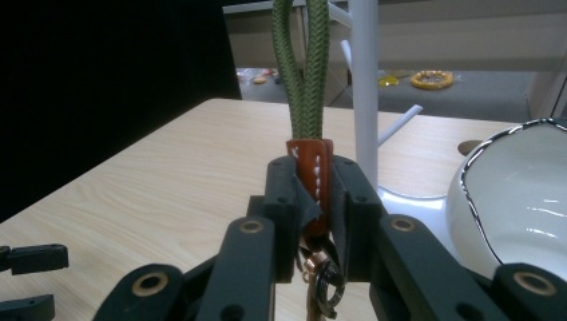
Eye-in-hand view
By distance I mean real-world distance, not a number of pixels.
1. Pixel (x=190, y=166) and pixel (x=260, y=115): distance?
roughly 17.6 cm
2. Give me the range from the camera to pixel (x=260, y=115).
roughly 55.6 cm
3. Going by depth from the camera, is pixel (x=178, y=131) the nearer one relative to pixel (x=484, y=20)? Reply YES or NO.
YES
4. is pixel (x=190, y=166) more distant from the lens than pixel (x=51, y=161)
Reply YES or NO.
NO
5. I want to know how far pixel (x=95, y=146) is from the camera.
roughly 97.2 cm
6. Depth reading at pixel (x=373, y=166)?
roughly 27.3 cm
